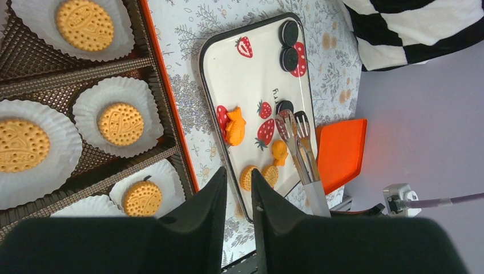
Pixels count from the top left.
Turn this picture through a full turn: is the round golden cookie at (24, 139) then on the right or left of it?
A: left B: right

A

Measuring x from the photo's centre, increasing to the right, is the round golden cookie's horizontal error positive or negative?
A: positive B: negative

B

